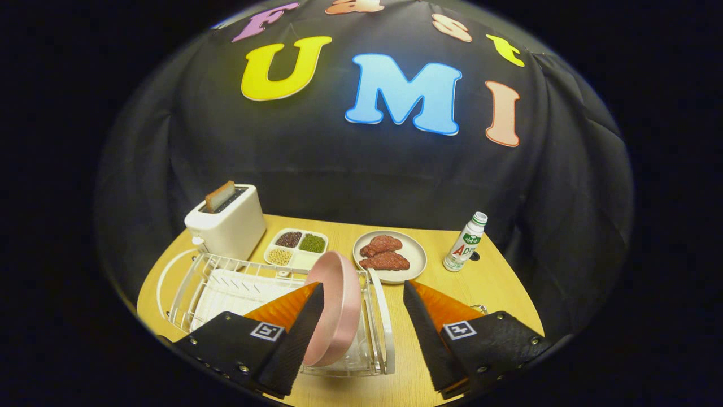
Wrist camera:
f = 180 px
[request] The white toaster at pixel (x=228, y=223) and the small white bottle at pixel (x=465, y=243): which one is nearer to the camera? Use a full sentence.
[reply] Measured from the camera, the closer of the white toaster at pixel (x=228, y=223) and the small white bottle at pixel (x=465, y=243) is the white toaster.
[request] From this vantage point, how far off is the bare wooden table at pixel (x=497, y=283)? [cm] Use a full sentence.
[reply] The camera is separated from the bare wooden table at pixel (x=497, y=283) by 41.2 centimeters.
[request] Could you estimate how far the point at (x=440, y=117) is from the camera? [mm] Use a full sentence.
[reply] The z-distance from the camera to the point at (x=440, y=117) is 476 millimeters.
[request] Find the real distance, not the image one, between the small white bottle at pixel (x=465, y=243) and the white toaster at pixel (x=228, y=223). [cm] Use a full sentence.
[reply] A straight line from the small white bottle at pixel (x=465, y=243) to the white toaster at pixel (x=228, y=223) would be 56.4 centimeters long.
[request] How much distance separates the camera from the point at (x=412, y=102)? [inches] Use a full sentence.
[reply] The point at (x=412, y=102) is at a depth of 18.0 inches.
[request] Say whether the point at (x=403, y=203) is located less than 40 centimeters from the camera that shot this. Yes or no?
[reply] No
